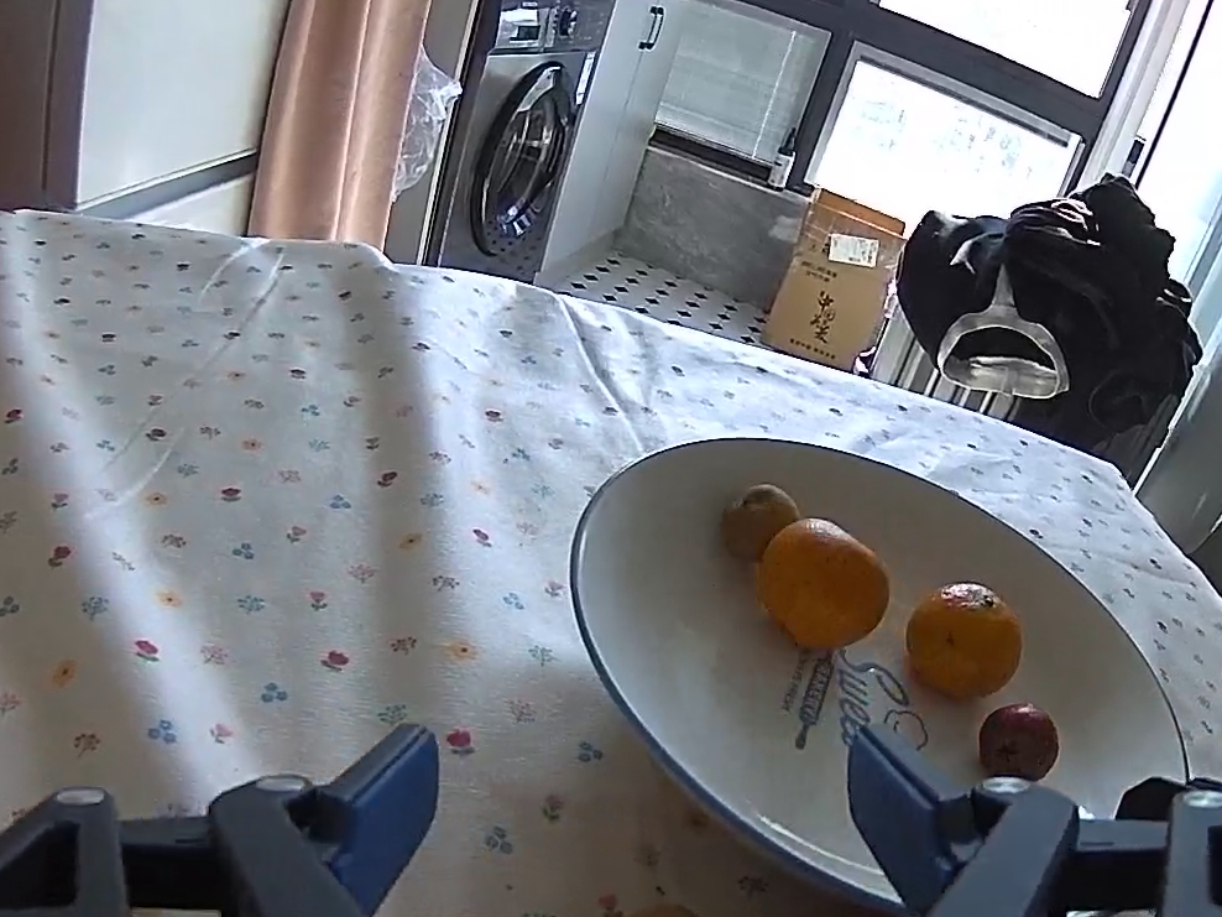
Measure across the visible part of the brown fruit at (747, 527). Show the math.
True size ≈ 2.9 cm
Endpoints: (726, 550), (783, 491)
Size in pixels = √((783 - 726)² + (550 - 491)²) = 82 px
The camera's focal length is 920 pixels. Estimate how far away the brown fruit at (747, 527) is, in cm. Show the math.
Depth = focal length × true size / size in pixels = 920 × 2.9 / 82 = 32.5 cm
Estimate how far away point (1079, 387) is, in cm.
113.9
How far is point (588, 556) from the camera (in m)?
0.259
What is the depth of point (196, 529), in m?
0.270
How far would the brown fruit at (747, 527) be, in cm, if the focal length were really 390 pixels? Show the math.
Depth = focal length × true size / size in pixels = 390 × 2.9 / 82 = 13.8 cm
